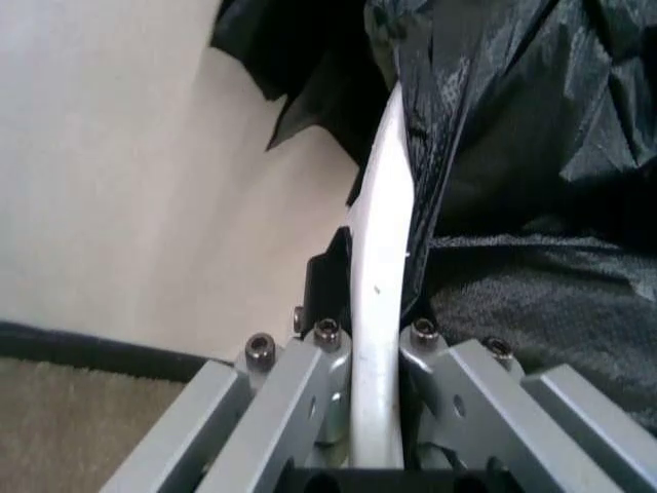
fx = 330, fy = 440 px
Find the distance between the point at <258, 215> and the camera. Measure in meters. I'd estimate 0.380 m.
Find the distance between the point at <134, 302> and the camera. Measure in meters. I'd estimate 0.415 m.
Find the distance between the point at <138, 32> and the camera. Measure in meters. I'd estimate 0.244 m.
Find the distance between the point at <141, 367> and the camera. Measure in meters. I'd estimate 0.487 m.
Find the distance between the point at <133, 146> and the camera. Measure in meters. I'd estimate 0.297 m.
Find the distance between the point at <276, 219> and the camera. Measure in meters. I'd estimate 0.389 m.
